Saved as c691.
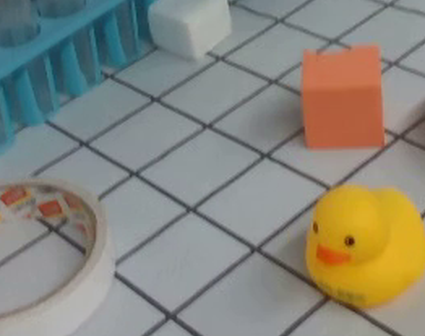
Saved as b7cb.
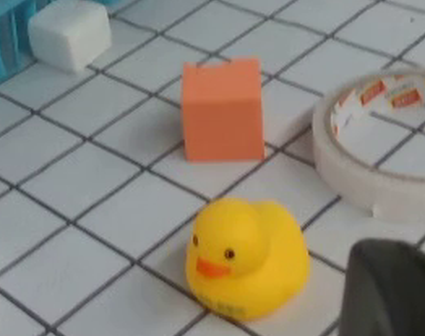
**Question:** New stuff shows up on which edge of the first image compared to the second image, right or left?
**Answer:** left

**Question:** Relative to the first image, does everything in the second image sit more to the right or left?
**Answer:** left

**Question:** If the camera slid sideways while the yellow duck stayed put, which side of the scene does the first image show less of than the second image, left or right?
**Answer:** right

